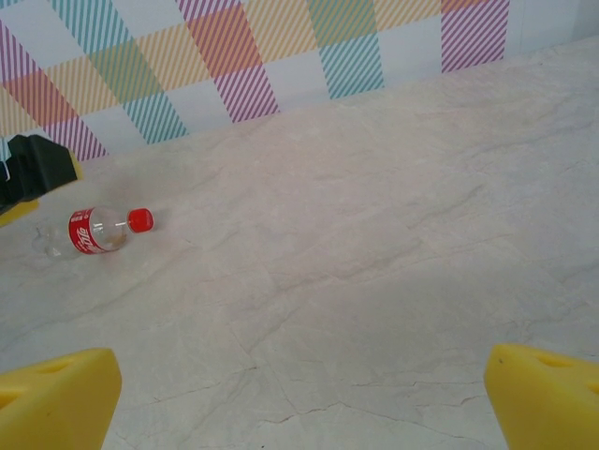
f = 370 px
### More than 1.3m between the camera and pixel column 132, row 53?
No

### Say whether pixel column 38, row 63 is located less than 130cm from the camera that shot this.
Yes

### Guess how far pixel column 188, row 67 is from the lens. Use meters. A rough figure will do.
It's roughly 0.57m from the lens.

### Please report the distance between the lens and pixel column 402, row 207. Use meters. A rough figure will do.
Depth: 0.40m.

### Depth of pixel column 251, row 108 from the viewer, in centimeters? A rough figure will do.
Looks like 62cm.

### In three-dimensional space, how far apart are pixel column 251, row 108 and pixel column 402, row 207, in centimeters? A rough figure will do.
About 34cm.

